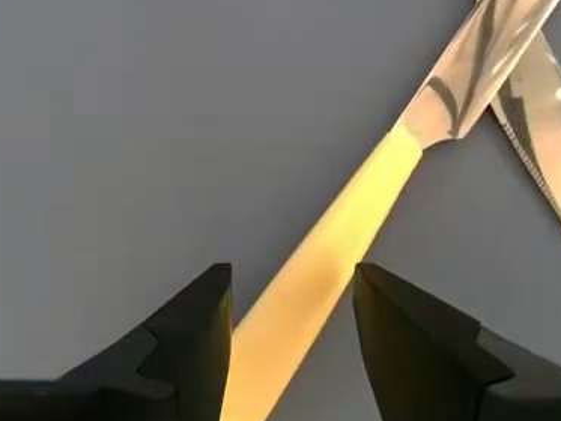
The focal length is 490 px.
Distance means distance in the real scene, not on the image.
Determine the distance from pixel 414,363 to pixel 194,308. Roughly is fine.
-> 4 cm
How far from the camera would you say pixel 414,363 is?
A) 4 cm
B) 17 cm
C) 8 cm
-> C)
Which sits closer to the camera, pixel 194,308 or pixel 521,229, in this frame?
A) pixel 521,229
B) pixel 194,308
-> B)
